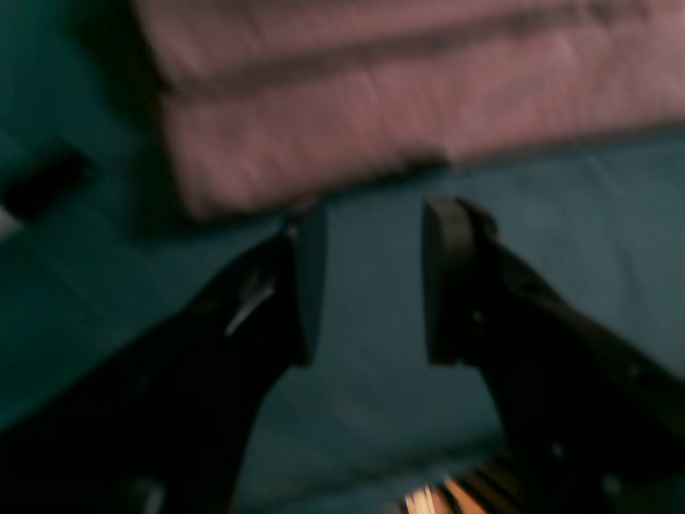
Q1. Report the depth value at pixel x=171, y=163. Tell me briefly.
A1. In camera coordinates, pixel x=171, y=163 has a depth of 210 millimeters.

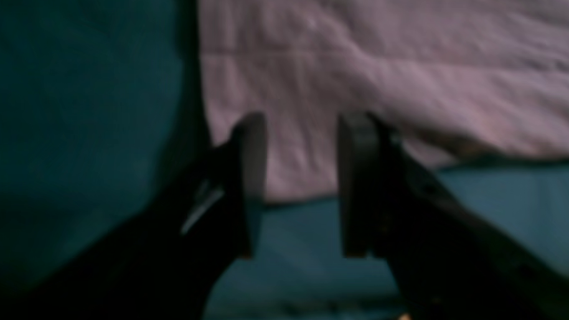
Q2. Report the depth value at pixel x=510, y=197. Tell me briefly.
A2. In camera coordinates, pixel x=510, y=197 has a depth of 210 millimeters.

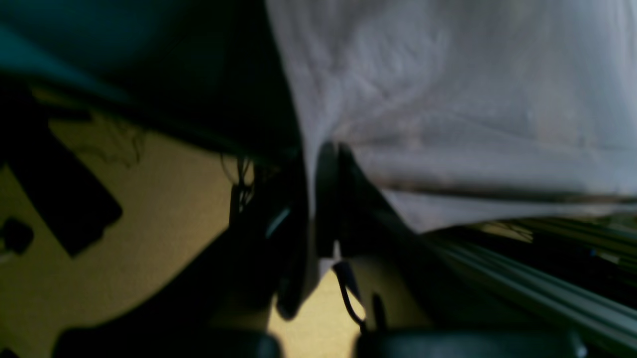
Q3. Report the depth value at pixel x=127, y=49. Tell me briefly.
A3. In camera coordinates, pixel x=127, y=49 has a depth of 116 millimeters.

